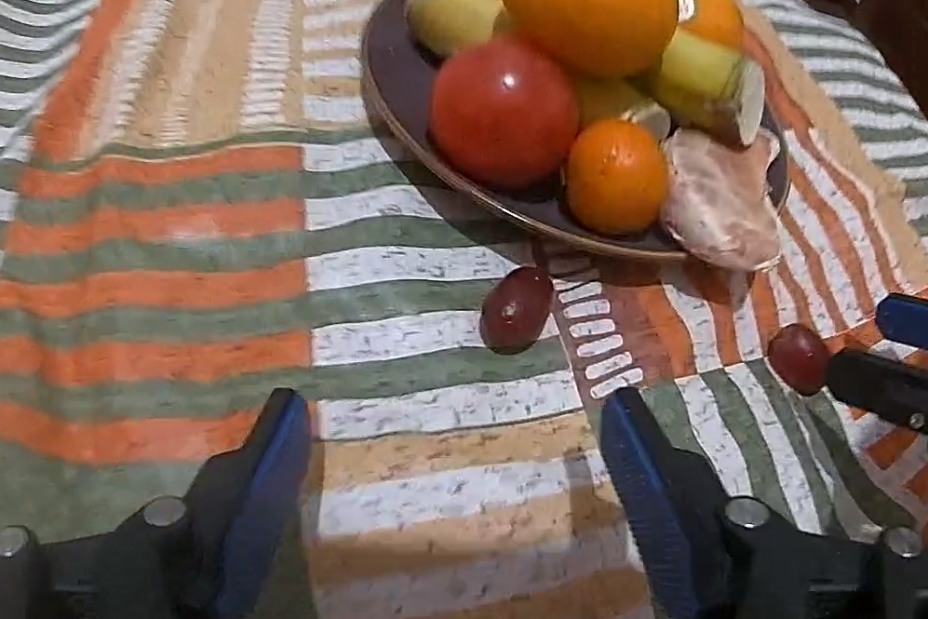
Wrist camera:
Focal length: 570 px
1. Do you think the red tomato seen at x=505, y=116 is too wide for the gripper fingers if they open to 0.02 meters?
yes
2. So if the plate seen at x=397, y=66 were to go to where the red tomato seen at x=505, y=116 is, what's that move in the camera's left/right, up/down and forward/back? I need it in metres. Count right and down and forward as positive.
0.038, 0.032, -0.048
